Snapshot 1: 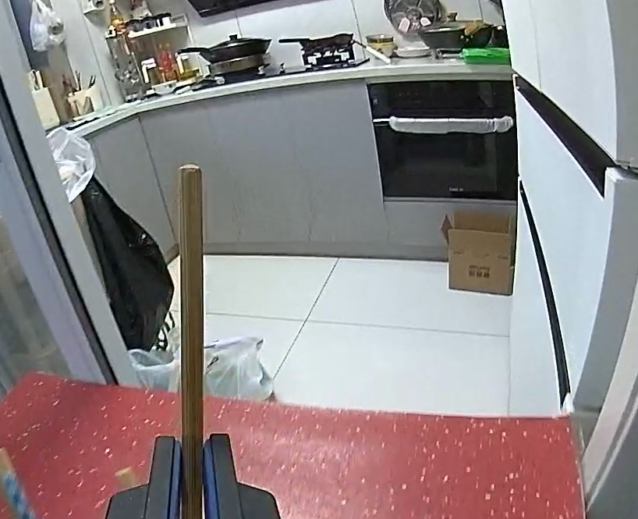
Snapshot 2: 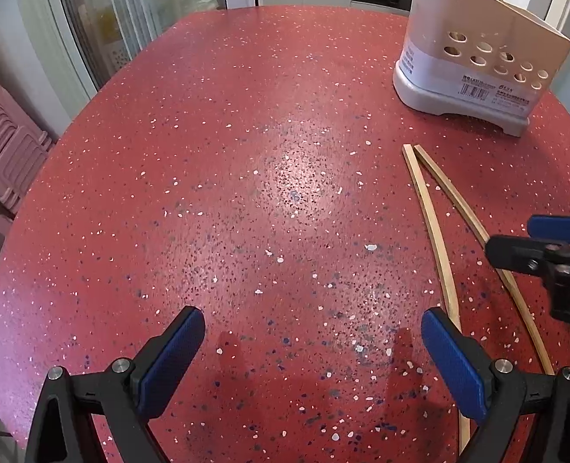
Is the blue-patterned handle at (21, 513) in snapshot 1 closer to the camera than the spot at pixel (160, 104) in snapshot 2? yep
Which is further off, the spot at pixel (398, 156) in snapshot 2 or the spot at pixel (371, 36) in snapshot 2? spot at pixel (371, 36) in snapshot 2
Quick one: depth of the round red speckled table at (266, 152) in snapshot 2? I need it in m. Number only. 0.2
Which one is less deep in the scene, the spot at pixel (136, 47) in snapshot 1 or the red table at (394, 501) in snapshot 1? red table at (394, 501) in snapshot 1
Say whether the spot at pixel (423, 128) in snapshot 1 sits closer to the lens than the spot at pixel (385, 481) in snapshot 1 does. nope
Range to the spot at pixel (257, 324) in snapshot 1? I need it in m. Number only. 1.7
